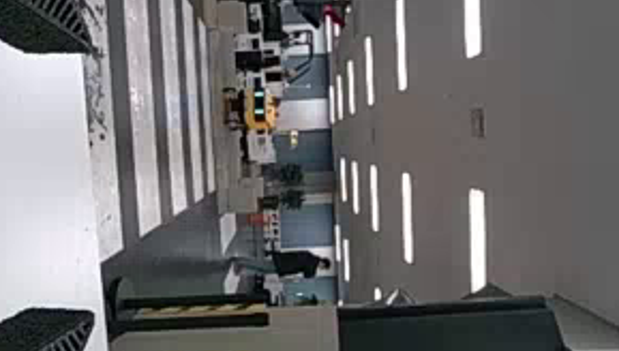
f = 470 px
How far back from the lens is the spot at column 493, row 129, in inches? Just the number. 152.8
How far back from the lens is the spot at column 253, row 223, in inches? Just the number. 380.5
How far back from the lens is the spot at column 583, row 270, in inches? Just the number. 110.9
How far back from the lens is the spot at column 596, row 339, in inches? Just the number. 95.3
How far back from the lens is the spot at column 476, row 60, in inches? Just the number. 162.7
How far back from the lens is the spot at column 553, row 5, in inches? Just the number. 118.1
